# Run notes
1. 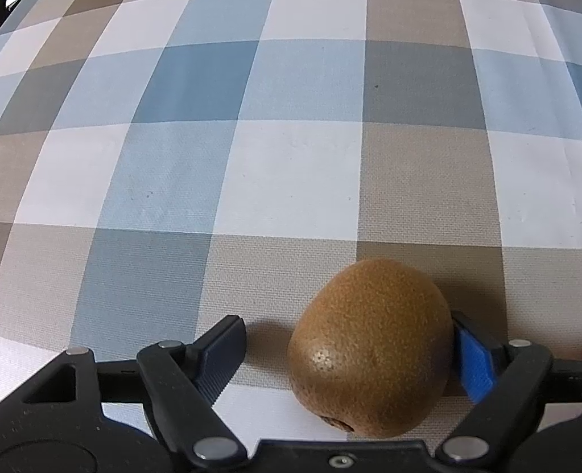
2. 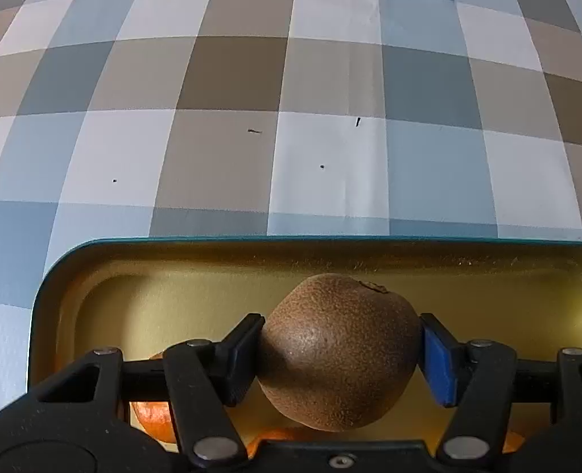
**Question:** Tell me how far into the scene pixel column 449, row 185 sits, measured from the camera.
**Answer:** 0.233 m

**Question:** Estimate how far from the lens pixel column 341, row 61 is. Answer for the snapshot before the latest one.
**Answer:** 0.227 m

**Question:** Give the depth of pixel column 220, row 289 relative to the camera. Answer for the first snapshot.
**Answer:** 0.180 m

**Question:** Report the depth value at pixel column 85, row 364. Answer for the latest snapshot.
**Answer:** 0.090 m

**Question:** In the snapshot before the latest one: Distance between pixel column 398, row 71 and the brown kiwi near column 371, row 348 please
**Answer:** 0.167 m

